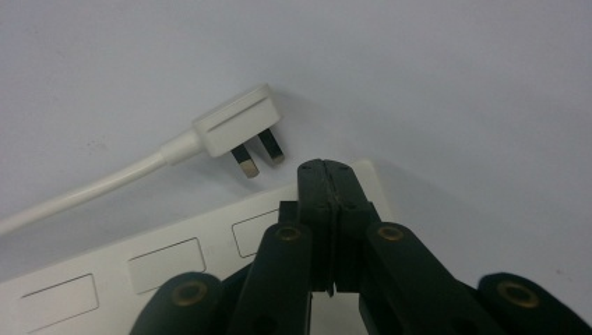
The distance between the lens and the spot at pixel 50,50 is 166 mm.
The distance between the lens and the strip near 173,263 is 121 mm.
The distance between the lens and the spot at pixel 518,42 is 162 mm.
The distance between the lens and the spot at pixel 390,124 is 156 mm.
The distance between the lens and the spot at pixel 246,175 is 138 mm.
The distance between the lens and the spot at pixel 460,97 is 158 mm.
